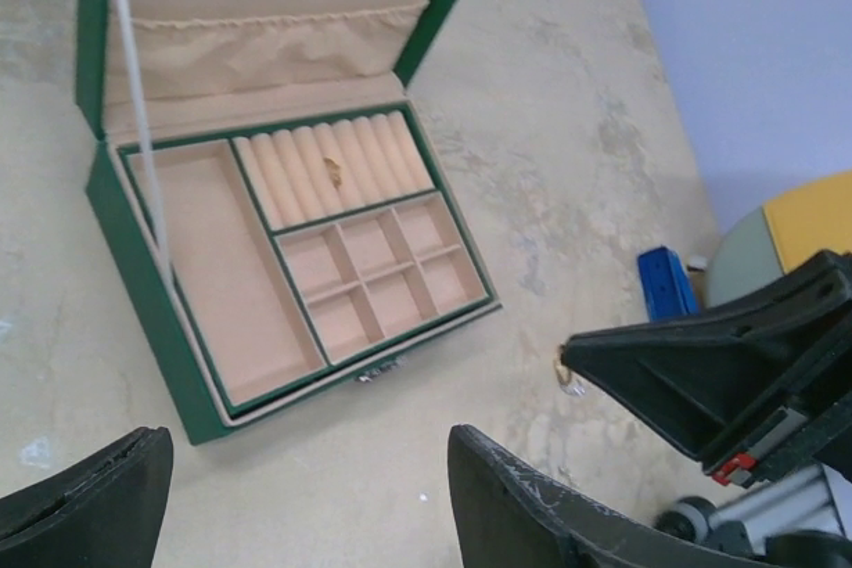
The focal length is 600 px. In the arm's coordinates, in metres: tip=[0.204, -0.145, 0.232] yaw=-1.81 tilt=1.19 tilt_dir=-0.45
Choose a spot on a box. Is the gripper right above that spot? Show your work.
Box: pixel (327, 270)
Spot straight below the gripper: (138, 488)
Offset right in the image: about 0.096 m
Offset up in the image: about 0.136 m
Image right, in the arm's axes = (cos(yaw), sin(yaw)) = (cos(-1.81), sin(-1.81)) = (-0.237, -0.972)
Image up, in the arm's axes = (-sin(yaw), cos(yaw)) = (0.972, -0.237)
Move = offset right * image right + offset up * image up = 0.096 * (-0.237, -0.972) + 0.136 * (0.972, -0.237) = (0.109, -0.126) m
New position = tip + move = (0.204, -0.145) + (0.109, -0.126) = (0.313, -0.271) m
Distance to move = sqrt(0.109^2 + (-0.126)^2) = 0.167 m
Lined up (within 0.02 m)? 0.167 >= 0.02, so no
